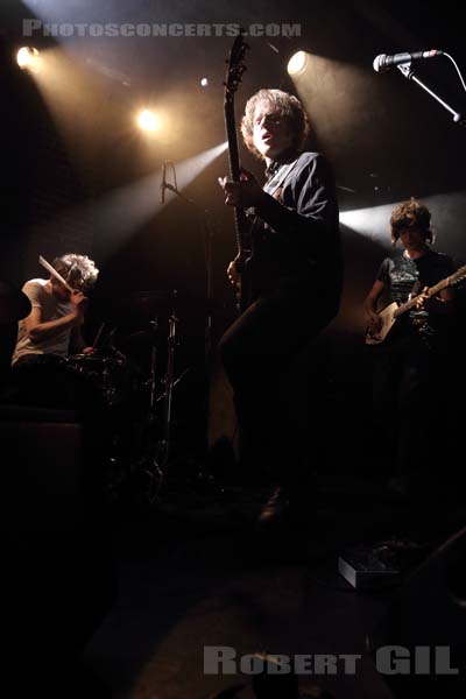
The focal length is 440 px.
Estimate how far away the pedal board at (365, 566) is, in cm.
166.6
